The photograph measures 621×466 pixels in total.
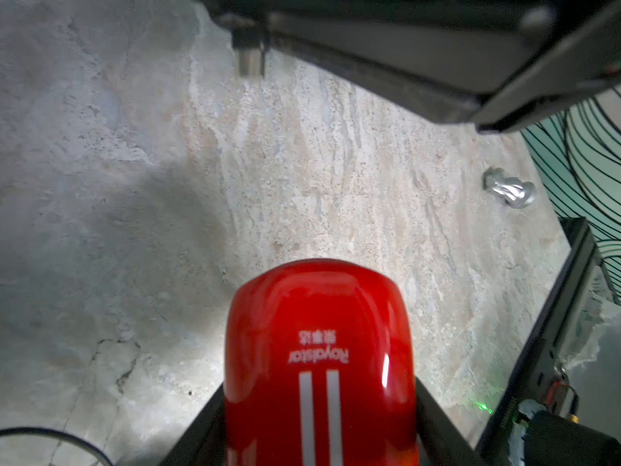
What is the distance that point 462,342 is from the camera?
238mm

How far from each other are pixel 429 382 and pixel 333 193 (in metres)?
0.171

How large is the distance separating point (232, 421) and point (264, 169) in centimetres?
14.3

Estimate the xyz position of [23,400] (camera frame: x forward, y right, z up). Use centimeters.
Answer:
(12.2, -13.0, -7.1)

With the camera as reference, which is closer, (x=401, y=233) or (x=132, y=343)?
(x=132, y=343)

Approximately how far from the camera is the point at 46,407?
12.5 centimetres

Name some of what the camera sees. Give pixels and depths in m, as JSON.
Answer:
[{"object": "red electric shaver", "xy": [319, 362], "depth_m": 0.064}]

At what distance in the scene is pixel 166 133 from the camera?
15.9 cm

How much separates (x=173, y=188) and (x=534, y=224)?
0.397 m

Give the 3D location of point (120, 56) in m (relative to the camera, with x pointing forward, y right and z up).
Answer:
(0.154, -0.107, 0.094)

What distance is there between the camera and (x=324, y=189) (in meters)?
0.199

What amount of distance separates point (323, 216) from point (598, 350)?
0.427 meters

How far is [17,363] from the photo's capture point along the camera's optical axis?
0.404ft

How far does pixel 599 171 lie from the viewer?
1.110ft

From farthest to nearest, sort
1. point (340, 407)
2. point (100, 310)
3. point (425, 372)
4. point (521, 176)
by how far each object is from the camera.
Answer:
point (521, 176) → point (425, 372) → point (100, 310) → point (340, 407)

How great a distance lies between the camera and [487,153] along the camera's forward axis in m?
0.293

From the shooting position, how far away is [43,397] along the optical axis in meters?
0.125

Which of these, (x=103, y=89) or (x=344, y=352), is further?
(x=103, y=89)
